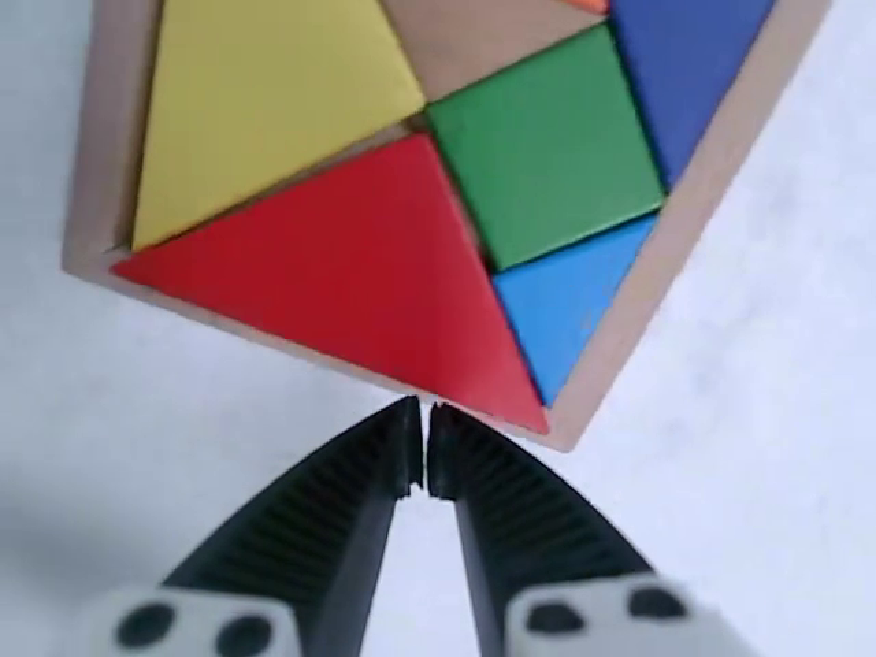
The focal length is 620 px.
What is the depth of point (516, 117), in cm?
11.6
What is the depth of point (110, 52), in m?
0.12
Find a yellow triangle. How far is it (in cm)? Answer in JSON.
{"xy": [268, 85], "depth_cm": 11.7}
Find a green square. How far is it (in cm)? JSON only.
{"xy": [542, 143], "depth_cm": 11.7}
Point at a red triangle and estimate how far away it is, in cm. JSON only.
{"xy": [353, 266], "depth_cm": 13.1}
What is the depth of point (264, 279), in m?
0.13
